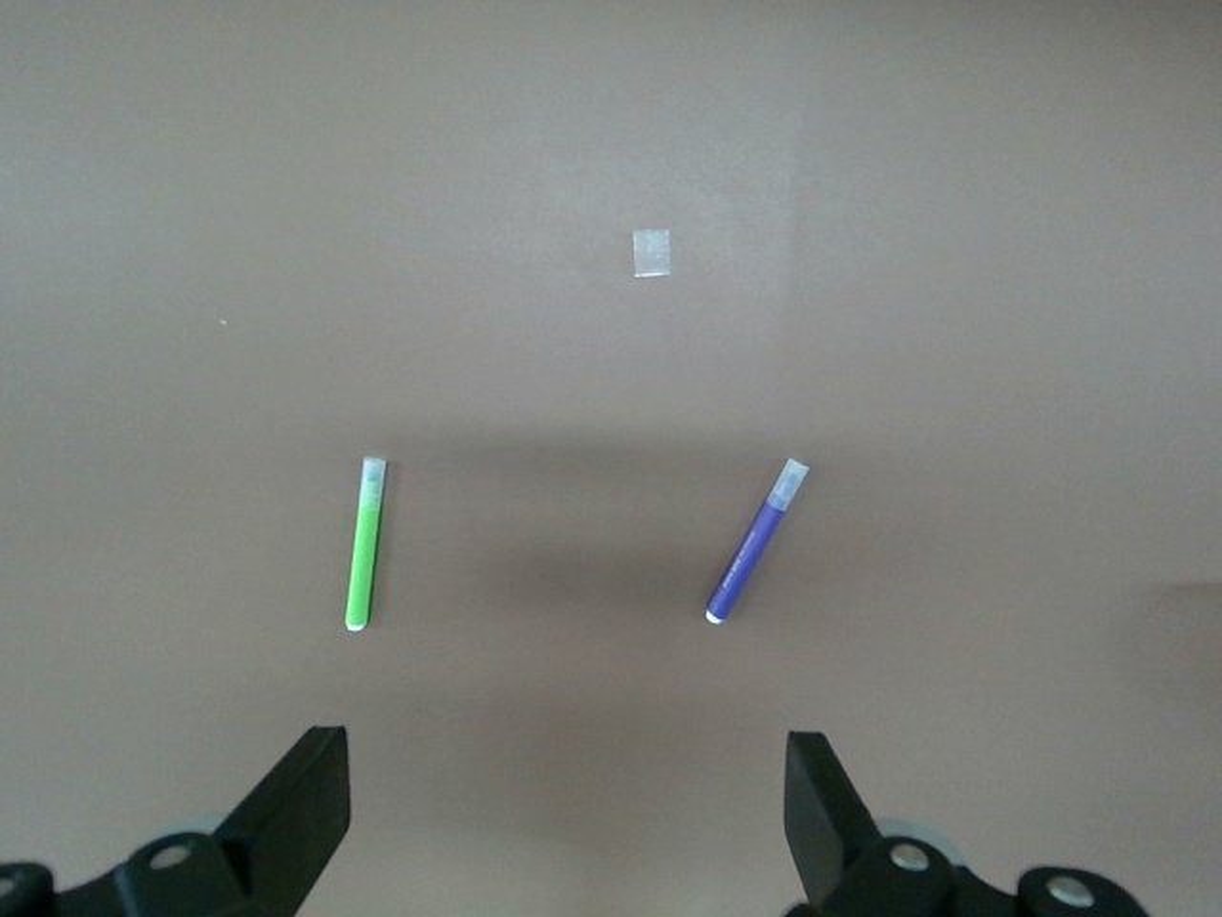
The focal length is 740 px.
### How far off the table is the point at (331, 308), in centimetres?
0.0

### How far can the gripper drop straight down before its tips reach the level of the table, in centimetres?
38.2

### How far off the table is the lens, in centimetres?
52.7

